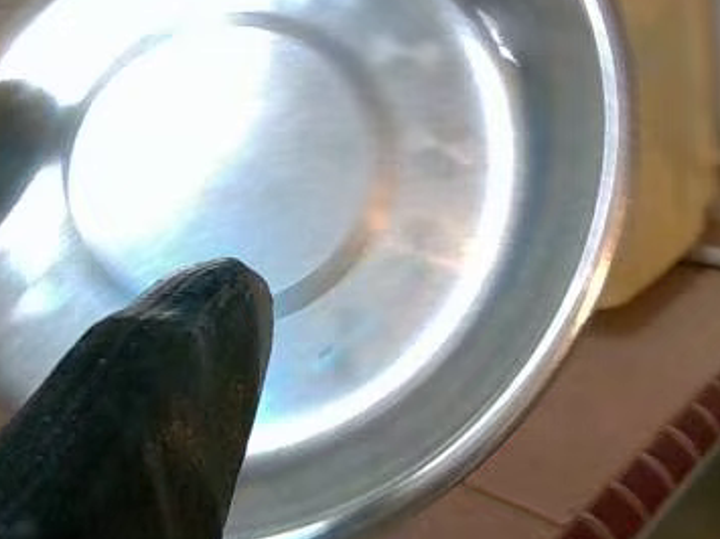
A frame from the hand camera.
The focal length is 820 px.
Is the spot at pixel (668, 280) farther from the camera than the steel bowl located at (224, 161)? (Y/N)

Y

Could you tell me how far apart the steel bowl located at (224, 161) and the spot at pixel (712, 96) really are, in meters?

That's roughly 0.350 meters.

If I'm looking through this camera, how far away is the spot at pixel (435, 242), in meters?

It's roughly 0.159 meters from the lens.

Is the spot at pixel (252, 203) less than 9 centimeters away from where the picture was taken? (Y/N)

N

